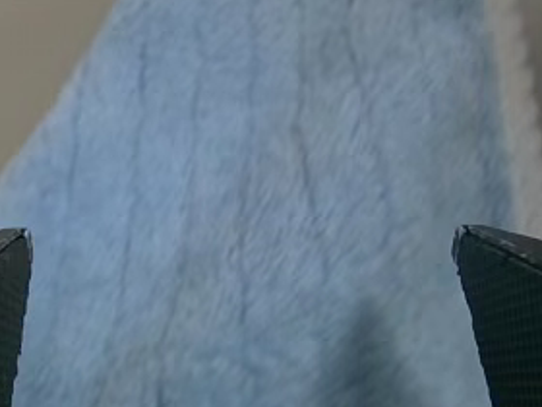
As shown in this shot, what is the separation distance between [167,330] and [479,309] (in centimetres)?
5.0

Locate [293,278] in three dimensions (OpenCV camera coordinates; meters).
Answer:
(0.003, 0.013, 0.132)

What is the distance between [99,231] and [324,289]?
43mm

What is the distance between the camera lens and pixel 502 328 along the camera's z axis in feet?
0.314

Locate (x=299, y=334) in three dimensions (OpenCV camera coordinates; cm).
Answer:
(0.4, 2.1, 12.5)

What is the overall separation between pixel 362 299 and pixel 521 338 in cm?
4.0

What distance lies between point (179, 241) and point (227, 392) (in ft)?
0.102

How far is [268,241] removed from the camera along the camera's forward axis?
0.136m

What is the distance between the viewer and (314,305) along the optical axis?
0.421ft

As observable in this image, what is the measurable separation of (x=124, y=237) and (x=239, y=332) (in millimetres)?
30

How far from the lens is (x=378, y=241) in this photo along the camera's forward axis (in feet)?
0.441

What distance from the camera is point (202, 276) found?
133mm

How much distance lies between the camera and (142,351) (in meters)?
0.123

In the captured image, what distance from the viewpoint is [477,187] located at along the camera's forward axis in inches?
5.61

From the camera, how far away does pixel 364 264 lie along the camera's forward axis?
5.21 inches

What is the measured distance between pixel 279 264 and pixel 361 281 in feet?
0.046

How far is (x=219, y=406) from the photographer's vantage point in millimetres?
117

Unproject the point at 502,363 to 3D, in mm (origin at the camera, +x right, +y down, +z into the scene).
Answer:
(27, 19, 96)
